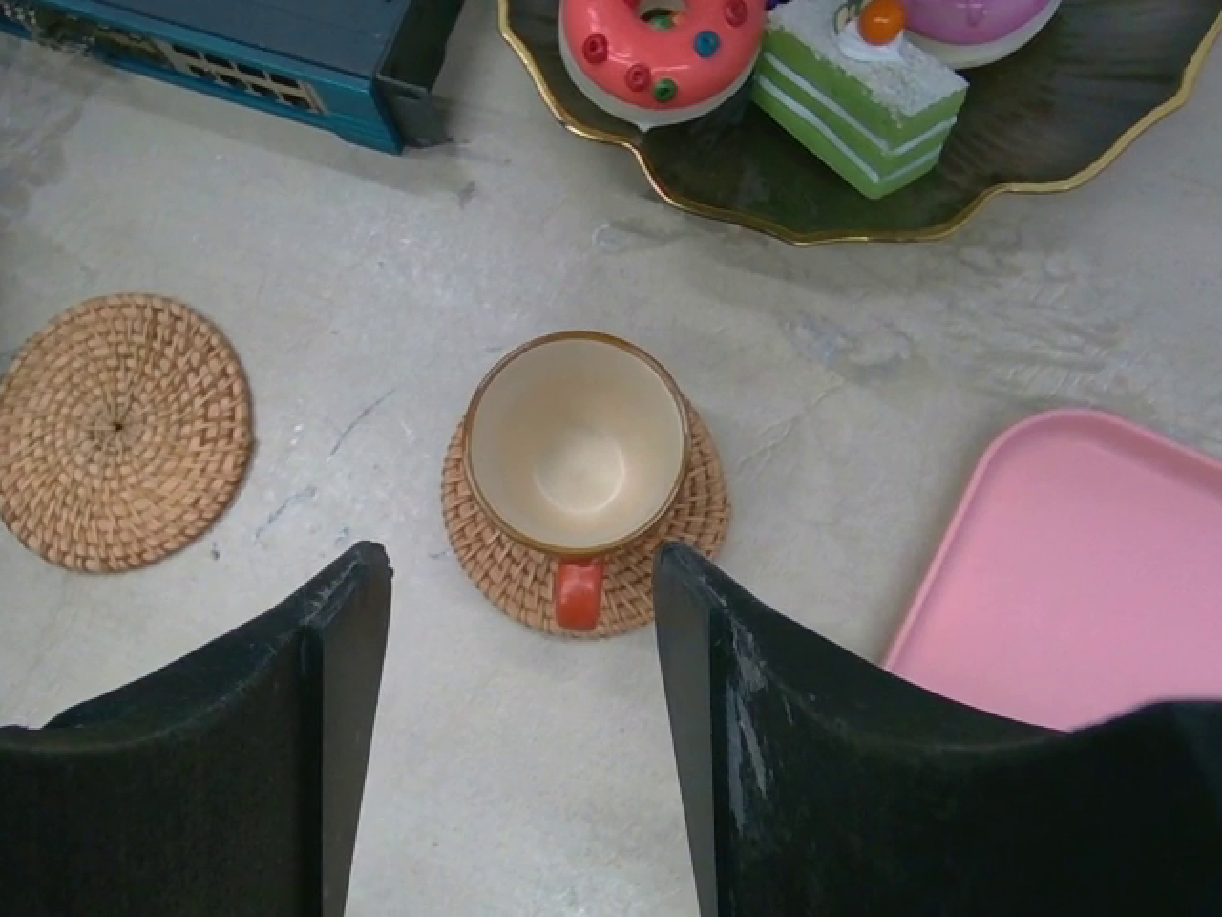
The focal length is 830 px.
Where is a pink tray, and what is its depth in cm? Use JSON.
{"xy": [1123, 587], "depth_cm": 26.5}
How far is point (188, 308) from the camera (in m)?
0.316
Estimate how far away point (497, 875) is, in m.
0.276
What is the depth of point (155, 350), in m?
0.314
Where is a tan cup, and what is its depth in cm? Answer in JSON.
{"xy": [577, 419], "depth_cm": 24.5}
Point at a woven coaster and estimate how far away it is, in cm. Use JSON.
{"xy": [117, 428], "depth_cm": 31.0}
